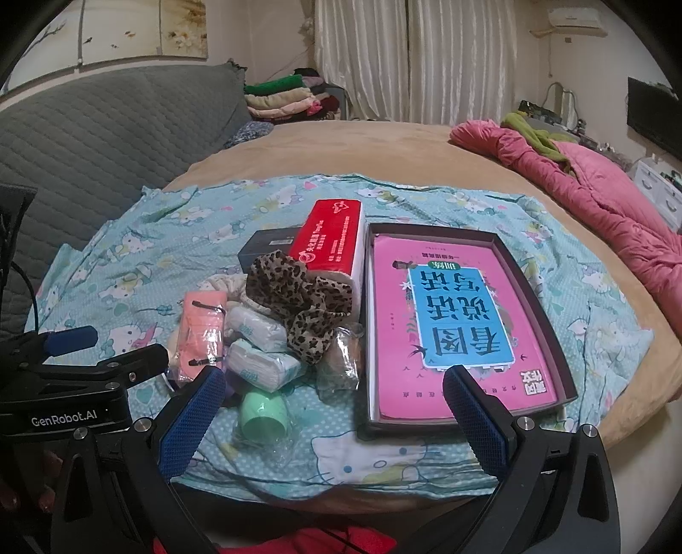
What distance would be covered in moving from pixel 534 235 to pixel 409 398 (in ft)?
1.55

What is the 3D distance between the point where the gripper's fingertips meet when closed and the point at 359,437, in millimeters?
116

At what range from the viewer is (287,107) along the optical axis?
153.8cm

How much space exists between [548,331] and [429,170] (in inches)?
24.69

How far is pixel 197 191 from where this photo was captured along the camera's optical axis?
2.138 feet

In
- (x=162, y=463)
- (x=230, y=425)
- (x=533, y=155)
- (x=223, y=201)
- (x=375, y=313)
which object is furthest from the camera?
(x=533, y=155)

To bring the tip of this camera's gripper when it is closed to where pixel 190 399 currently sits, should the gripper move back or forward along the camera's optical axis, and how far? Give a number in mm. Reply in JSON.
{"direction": "back", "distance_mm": 51}

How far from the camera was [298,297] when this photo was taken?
222 millimetres

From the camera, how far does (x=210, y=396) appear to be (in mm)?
94

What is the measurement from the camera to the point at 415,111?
2.23 meters

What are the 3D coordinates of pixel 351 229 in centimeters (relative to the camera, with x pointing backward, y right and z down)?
(-29.7, 1.7, -7.2)

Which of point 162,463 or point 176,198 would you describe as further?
point 176,198

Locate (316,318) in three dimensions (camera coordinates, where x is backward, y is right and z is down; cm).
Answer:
(-22.7, -1.7, 2.3)

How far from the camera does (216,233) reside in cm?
46.3

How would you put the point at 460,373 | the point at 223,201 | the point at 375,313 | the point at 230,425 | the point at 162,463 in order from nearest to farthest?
the point at 162,463, the point at 460,373, the point at 230,425, the point at 375,313, the point at 223,201

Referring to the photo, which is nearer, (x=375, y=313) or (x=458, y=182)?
(x=375, y=313)

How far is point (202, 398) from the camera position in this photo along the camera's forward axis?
87mm

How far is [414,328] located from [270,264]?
0.17 meters

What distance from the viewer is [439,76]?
6.241 feet

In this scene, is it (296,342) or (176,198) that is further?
(176,198)

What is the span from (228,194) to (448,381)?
684mm

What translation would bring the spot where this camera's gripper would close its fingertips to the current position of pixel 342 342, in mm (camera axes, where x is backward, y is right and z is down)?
(-110, 5, 10)

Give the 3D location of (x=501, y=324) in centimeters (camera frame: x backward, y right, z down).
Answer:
(-27.8, 20.4, 4.1)

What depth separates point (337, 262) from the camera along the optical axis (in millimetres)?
246

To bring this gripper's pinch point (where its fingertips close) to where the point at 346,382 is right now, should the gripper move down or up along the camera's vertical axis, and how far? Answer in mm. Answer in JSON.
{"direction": "down", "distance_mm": 42}

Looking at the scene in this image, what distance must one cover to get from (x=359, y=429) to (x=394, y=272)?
215mm

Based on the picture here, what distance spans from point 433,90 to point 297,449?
309.8cm
